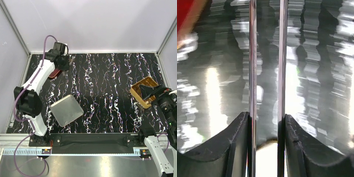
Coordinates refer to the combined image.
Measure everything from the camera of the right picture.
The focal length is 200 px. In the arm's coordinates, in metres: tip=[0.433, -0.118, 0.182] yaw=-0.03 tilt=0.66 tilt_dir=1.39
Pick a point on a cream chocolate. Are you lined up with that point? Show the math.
Cream chocolate: at (267, 166)
Going straight down, the gripper lands at: (256, 81)
Error right in the image ≈ 0.018 m
Error up in the image ≈ -0.151 m
Image right, in the arm's axes = (cos(yaw), sin(yaw)) = (cos(-0.03), sin(-0.03)) = (1.000, -0.030)
Image up, in the arm's axes = (-sin(yaw), cos(yaw)) = (0.030, 1.000)
Move = error right * image right + error up * image up = 0.018 * (1.000, -0.030) + (-0.151) * (0.030, 1.000) = (0.013, -0.152) m
Target = tip + move = (0.433, -0.118) + (0.013, -0.152) = (0.446, -0.270) m
Length of the move = sqrt(0.013^2 + (-0.152)^2) = 0.153 m
Lined up (within 0.02 m)? 0.153 >= 0.02, so no
